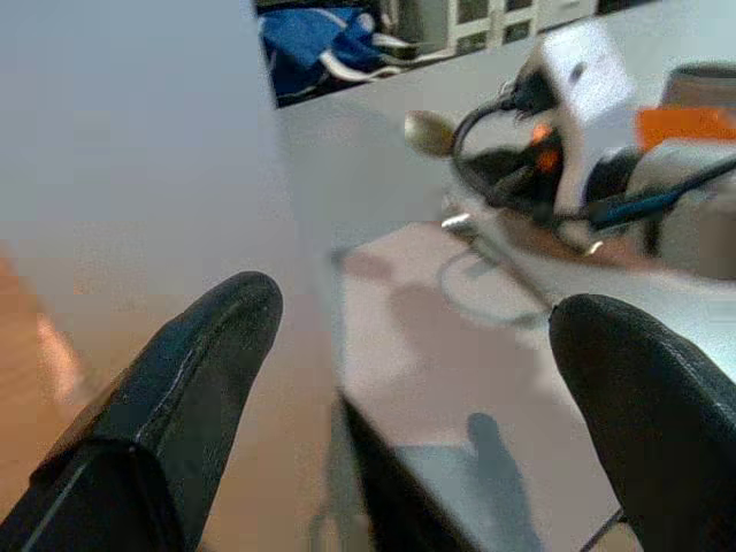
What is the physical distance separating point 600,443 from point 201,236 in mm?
135

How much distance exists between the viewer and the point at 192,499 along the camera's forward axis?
67 millimetres

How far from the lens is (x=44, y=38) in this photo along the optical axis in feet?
0.373

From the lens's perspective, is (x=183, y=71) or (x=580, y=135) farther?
(x=580, y=135)

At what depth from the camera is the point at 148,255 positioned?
0.154 m

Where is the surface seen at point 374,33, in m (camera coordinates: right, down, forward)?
(0.006, -0.565, 1.074)

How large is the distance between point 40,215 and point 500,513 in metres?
0.228

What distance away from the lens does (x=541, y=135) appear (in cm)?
25.8

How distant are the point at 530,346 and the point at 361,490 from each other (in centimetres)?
15.1

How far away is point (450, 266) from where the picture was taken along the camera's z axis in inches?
15.15

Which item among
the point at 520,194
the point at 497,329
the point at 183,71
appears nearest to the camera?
the point at 183,71

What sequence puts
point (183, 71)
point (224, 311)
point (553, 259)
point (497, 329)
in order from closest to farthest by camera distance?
point (224, 311) → point (183, 71) → point (497, 329) → point (553, 259)

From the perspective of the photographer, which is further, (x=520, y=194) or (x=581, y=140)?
(x=520, y=194)

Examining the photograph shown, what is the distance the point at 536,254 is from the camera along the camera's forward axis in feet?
1.260

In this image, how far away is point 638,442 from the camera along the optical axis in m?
0.075

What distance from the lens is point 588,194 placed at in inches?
9.63

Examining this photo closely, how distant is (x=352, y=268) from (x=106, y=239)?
0.851 ft

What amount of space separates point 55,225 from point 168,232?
0.103ft

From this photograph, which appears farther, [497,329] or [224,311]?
[497,329]

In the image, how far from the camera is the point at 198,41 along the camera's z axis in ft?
0.441

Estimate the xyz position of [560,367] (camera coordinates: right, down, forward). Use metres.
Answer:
(0.041, 0.019, 0.100)

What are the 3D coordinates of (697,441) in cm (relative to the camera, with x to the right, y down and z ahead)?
(4.4, 2.2, 6.3)

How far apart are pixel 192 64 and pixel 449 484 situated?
0.724 ft
